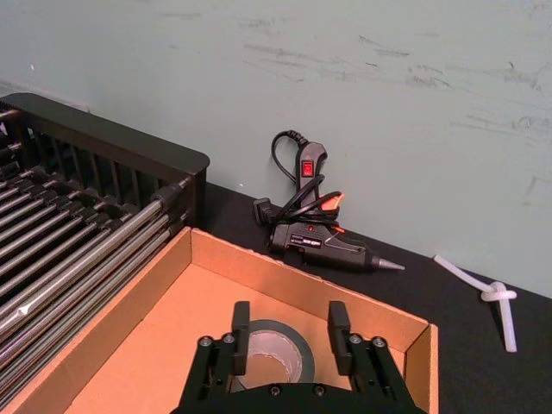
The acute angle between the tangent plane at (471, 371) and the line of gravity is 90 deg.
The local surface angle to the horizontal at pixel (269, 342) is 87 deg.
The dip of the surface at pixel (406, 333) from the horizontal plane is 88 deg.
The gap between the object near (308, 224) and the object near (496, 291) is 3 cm.
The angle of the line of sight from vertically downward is 53 deg.
